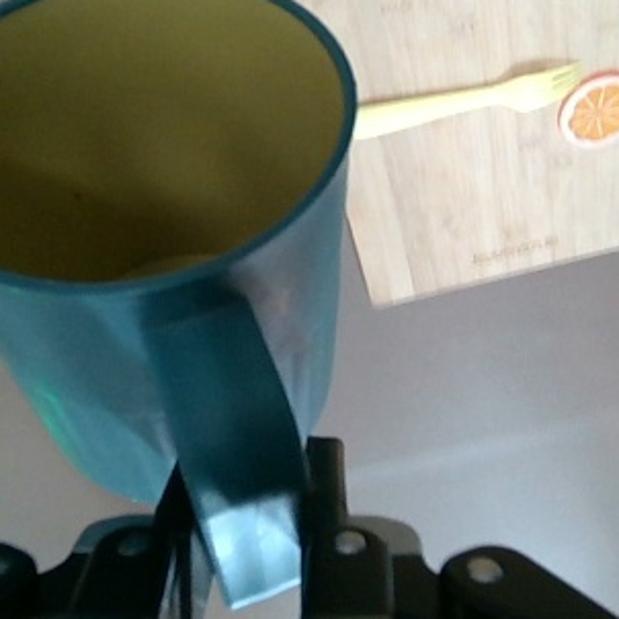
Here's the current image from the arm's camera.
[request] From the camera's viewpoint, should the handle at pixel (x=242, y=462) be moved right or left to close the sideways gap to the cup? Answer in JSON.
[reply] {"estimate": "left"}
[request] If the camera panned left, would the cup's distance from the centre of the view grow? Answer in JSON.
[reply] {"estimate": "no"}
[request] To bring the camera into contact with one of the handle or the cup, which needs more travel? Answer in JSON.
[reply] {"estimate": "the cup"}
